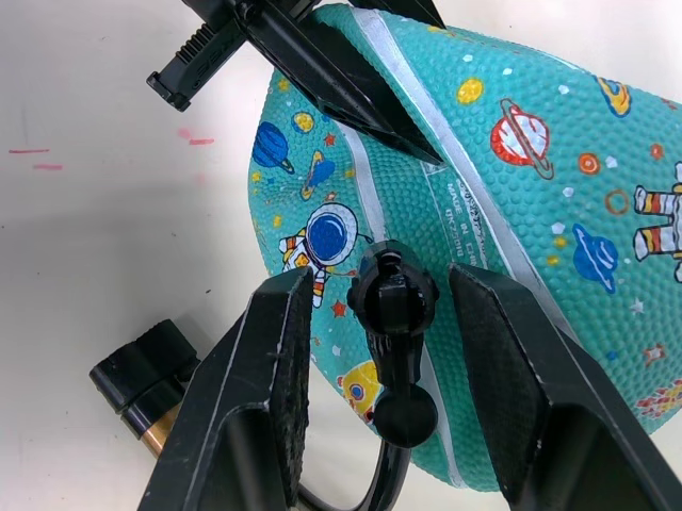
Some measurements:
Question: Which is nearest the camera out of the spot at (148, 158) and the black fitting at (392, 293)?
Answer: black fitting at (392, 293)

Question: For this image, determine the depth of the spot at (437, 39). Give it in mm.
Answer: 114

Question: Find the distance between the spot at (516, 241) and the camera. Give it in mm.
Answer: 100

Question: Tell me how far into the scene the spot at (665, 333) sits, measured from the camera. Give it in mm.
Answer: 95

Question: Compare the depth of the spot at (505, 417) and the spot at (363, 53). Which is farther?
Answer: spot at (363, 53)

